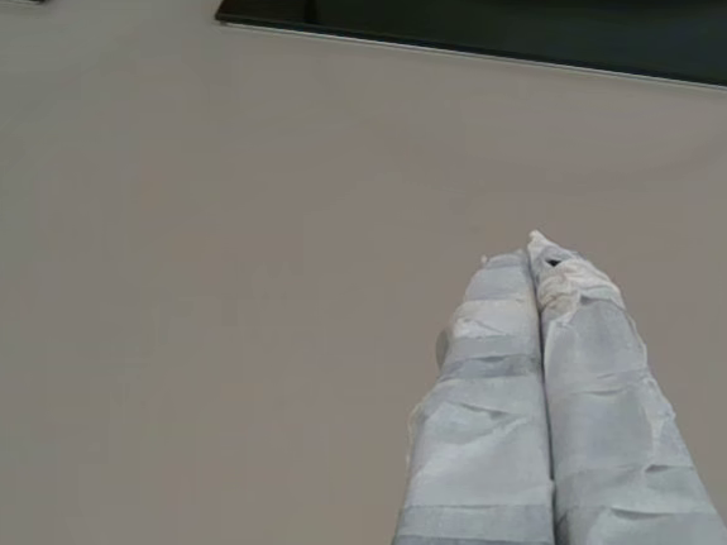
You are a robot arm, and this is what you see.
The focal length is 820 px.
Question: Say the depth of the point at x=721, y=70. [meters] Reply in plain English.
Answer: 0.361 m or so.

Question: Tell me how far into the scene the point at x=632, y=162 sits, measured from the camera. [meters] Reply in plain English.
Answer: Around 0.328 m.

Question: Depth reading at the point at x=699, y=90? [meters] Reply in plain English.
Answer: Approximately 0.354 m.

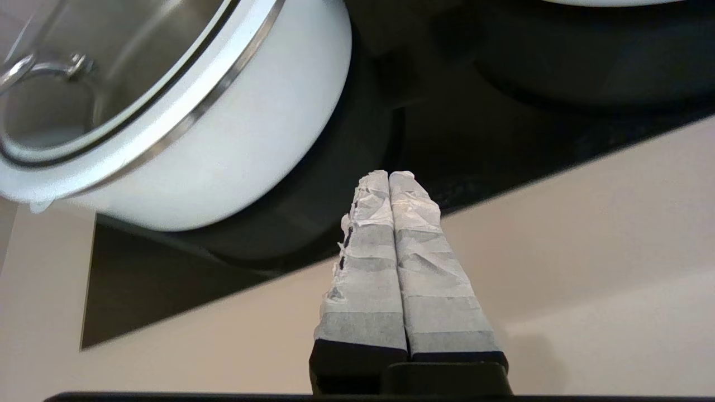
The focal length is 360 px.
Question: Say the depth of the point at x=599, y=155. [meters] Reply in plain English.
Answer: 0.234 m or so.

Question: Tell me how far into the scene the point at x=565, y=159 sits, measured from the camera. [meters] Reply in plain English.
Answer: Around 0.241 m.

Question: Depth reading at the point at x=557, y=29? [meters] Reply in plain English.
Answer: Approximately 0.275 m.

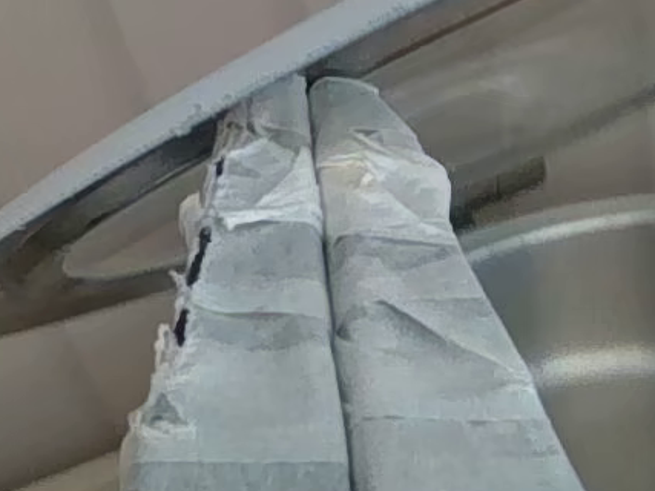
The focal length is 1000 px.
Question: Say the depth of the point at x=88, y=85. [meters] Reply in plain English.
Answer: 0.417 m or so.

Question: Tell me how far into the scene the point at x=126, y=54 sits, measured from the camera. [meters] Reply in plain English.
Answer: Around 0.414 m.

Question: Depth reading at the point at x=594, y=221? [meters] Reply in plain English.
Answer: Approximately 0.409 m.

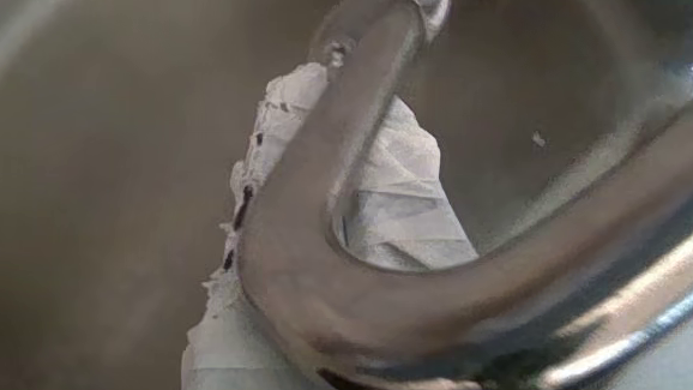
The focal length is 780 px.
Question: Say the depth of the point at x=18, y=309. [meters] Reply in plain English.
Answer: 0.301 m or so.

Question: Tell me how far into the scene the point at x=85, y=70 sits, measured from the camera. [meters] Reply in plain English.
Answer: Around 0.350 m.

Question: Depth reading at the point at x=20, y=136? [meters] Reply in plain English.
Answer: Approximately 0.338 m.

